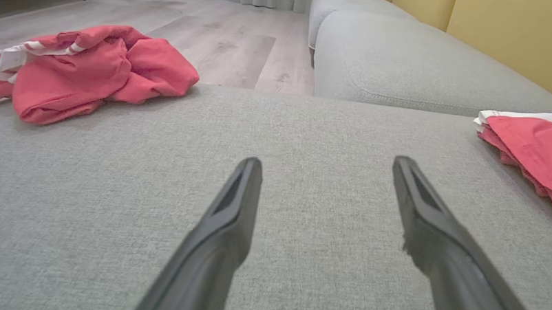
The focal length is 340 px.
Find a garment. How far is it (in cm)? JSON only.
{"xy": [72, 69], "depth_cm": 31.3}
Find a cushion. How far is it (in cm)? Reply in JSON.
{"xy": [394, 62], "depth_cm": 77.1}
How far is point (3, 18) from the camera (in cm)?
178.5
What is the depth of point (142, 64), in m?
0.366
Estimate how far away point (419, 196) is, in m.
0.087
